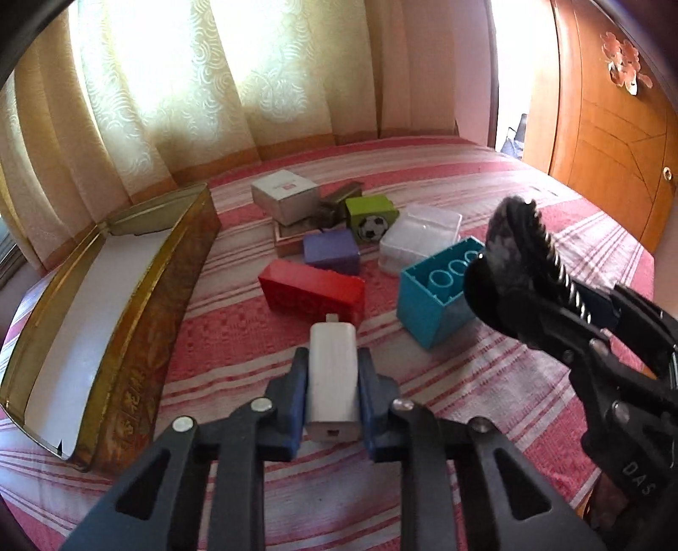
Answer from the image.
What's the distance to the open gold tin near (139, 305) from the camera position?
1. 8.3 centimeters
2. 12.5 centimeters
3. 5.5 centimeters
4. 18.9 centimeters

2.

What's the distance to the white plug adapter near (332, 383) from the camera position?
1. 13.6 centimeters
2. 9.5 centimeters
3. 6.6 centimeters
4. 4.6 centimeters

2.

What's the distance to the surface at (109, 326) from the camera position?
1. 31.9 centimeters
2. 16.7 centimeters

2.

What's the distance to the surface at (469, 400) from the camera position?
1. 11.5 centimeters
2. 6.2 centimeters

1.

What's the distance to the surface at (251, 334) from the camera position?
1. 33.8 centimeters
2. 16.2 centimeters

2.

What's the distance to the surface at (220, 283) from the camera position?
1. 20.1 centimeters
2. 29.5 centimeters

1.

